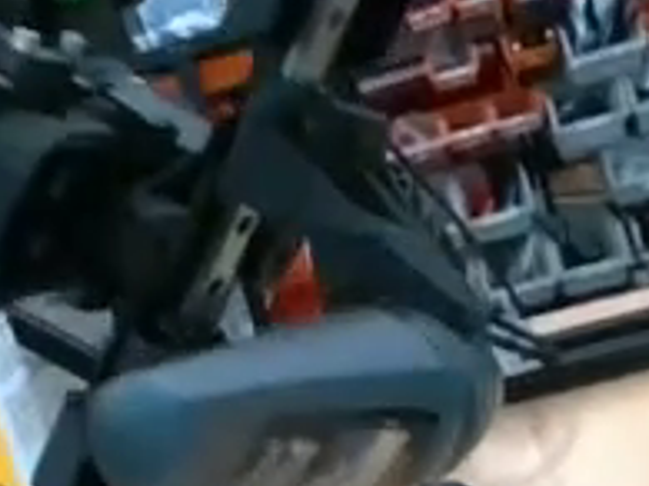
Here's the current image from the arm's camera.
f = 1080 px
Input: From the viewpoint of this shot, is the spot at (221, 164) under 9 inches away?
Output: no
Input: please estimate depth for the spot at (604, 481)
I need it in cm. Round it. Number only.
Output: 59
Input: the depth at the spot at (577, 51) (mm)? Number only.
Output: 2294
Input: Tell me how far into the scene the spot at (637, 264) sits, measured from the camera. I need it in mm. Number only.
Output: 2339
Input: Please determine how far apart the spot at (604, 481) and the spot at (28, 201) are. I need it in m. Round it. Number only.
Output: 0.42
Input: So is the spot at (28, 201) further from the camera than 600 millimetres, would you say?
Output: no
